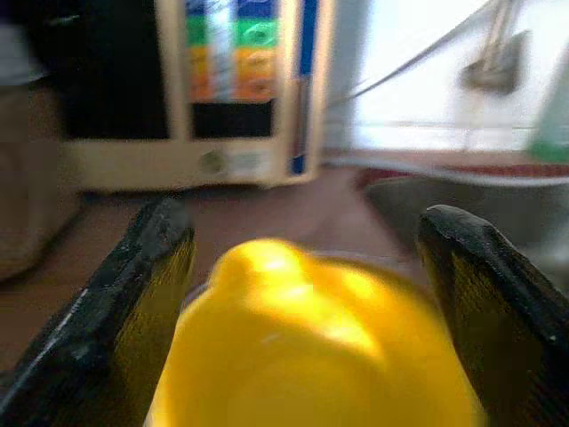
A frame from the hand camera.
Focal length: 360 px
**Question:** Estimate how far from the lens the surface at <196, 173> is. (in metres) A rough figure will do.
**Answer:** 0.31 m, roughly.

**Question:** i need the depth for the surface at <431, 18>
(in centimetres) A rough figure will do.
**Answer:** Somewhere near 45 cm.

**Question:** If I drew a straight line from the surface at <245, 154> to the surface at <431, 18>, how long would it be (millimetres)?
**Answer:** Looks like 322 mm.

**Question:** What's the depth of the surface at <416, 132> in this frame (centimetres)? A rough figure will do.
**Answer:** Maybe 52 cm.

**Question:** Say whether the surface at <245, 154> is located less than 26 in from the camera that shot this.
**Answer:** Yep.

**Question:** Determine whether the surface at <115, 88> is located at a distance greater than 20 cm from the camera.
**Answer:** Yep.

